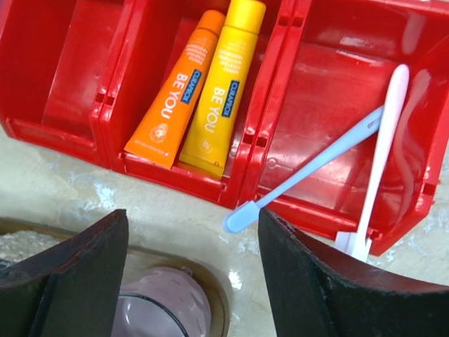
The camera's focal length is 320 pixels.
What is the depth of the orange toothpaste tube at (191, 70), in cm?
28.3
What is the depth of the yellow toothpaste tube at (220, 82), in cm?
27.6
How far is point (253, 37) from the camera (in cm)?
25.2
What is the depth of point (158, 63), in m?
0.30
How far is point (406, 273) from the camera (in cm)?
27.6
